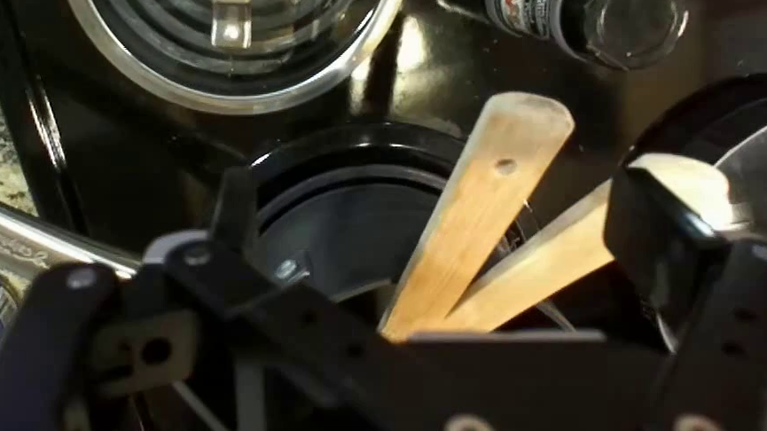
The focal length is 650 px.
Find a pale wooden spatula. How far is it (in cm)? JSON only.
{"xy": [524, 127], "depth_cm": 19.3}
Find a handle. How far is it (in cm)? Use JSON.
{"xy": [3, 235], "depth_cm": 25.1}
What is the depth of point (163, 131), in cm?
36.9
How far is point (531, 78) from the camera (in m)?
0.395
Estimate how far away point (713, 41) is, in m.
0.401
